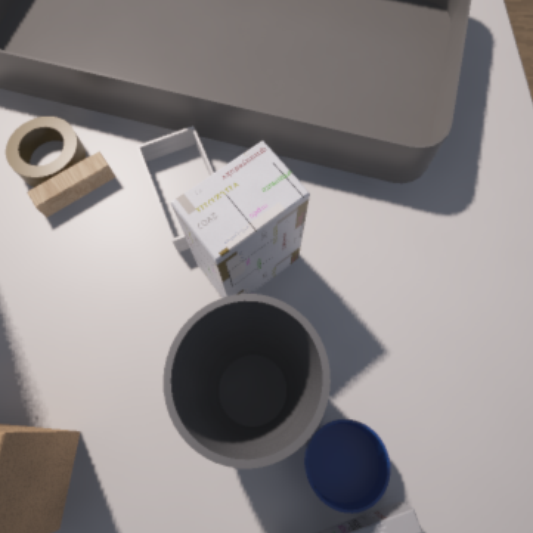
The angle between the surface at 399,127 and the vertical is 90 degrees.
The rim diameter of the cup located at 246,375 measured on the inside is 6.6 centimetres.
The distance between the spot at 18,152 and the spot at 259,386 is 22.8 centimetres.
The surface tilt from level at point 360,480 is 0 degrees.
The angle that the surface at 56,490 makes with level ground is 90 degrees.
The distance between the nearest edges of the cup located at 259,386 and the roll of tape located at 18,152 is 16.4 centimetres.
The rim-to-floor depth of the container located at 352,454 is 2.0 centimetres.
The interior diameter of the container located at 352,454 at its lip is 4.2 centimetres.
